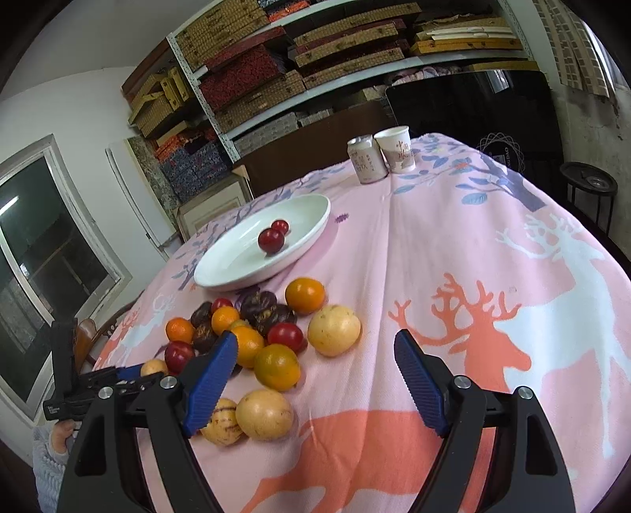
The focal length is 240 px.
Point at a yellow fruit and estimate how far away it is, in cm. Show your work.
Pixel: (334, 330)
Endpoints: (314, 348), (352, 310)
Size in the image = sqrt((352 - 314)^2 + (348 - 310)^2) = 54 px
Physical size ≈ 4.1 cm
Depth = focal length * physical size / size in the image = 240 * 4.1 / 54 = 18.2 cm
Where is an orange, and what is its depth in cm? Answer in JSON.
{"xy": [277, 367], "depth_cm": 16.9}
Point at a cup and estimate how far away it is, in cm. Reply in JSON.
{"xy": [393, 141], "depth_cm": 39.0}
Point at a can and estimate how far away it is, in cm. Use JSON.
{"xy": [364, 152], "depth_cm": 42.1}
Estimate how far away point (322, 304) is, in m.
0.245
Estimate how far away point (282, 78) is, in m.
0.945
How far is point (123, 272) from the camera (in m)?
1.168
